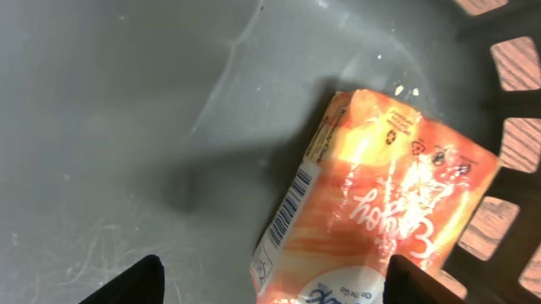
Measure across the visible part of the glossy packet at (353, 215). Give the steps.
Physical size ≈ 5.3 cm
Opposite edges: (291, 184), (443, 261)
Size in pixels = √((443 − 291)² + (261 − 184)²) = 170 px
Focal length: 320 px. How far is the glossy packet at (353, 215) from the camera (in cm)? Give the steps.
Distance = focal length × physical size / size in pixels = 320 × 5.3 / 170 = 10.0 cm
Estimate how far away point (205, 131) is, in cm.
11.2
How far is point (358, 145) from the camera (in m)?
0.090
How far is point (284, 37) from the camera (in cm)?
10.9
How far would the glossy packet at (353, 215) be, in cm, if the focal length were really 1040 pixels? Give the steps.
Distance = focal length × physical size / size in pixels = 1040 × 5.3 / 170 = 32.4 cm
